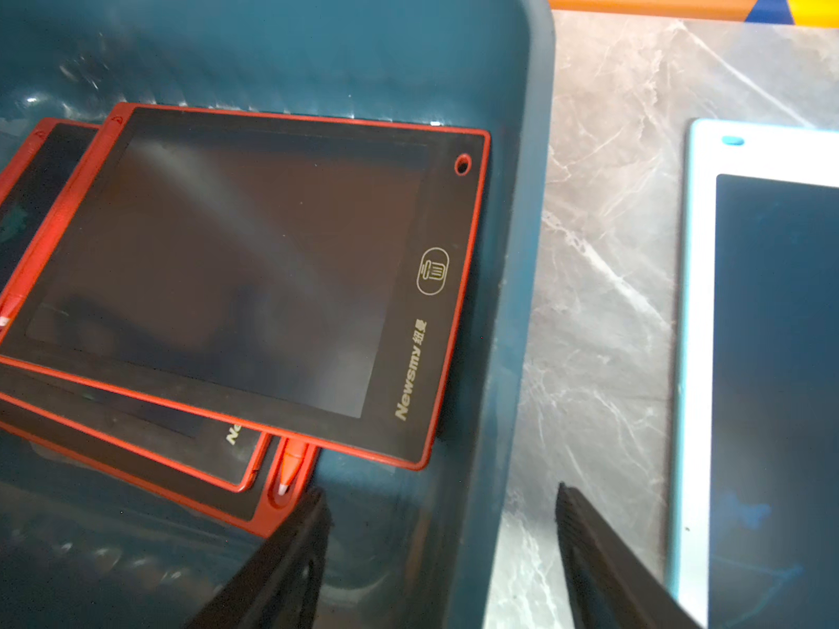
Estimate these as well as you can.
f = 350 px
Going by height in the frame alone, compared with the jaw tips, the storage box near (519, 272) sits higher.
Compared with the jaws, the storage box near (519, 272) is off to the right.
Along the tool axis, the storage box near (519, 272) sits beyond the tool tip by 0.023 m.
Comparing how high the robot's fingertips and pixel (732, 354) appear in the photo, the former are lower.
